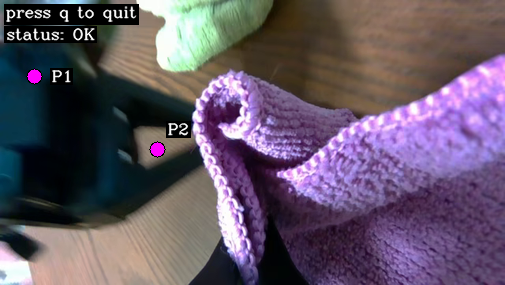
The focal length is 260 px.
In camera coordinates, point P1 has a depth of 0.091 m.
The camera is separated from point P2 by 0.295 m.
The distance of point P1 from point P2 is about 0.208 m.
